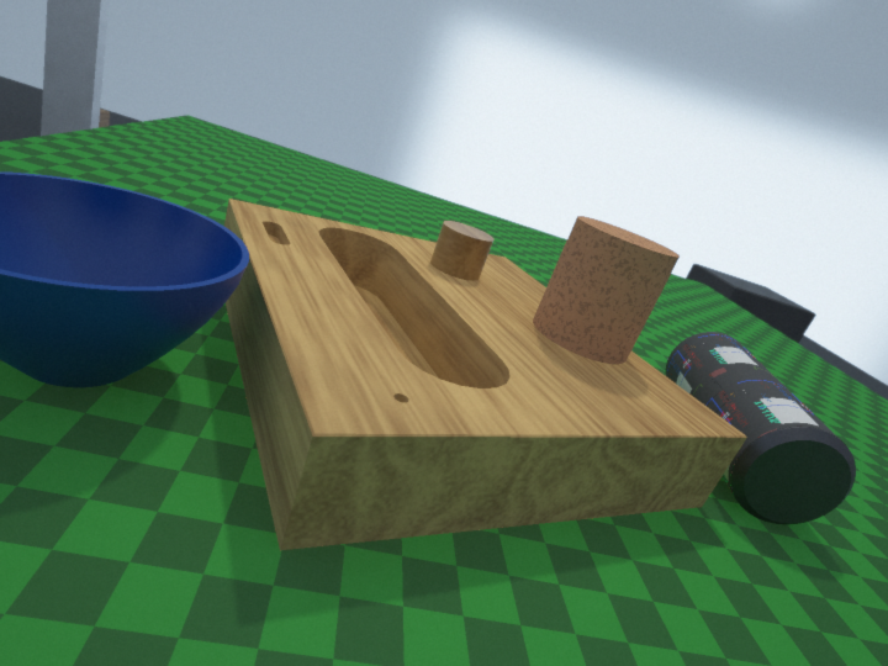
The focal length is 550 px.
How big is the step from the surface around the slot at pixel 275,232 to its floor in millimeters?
7
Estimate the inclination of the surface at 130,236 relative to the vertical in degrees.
27
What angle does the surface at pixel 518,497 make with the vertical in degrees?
0
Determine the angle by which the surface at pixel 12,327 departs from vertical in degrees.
28
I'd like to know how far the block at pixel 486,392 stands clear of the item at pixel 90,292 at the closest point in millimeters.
9
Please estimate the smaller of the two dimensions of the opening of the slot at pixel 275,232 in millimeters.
10
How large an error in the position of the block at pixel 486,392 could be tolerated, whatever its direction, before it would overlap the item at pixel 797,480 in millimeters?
10
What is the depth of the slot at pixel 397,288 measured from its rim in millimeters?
34
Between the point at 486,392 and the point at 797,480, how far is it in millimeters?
162
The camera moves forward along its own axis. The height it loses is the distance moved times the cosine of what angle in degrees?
68
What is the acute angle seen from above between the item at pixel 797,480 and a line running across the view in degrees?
82
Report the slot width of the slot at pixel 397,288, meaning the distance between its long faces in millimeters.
48
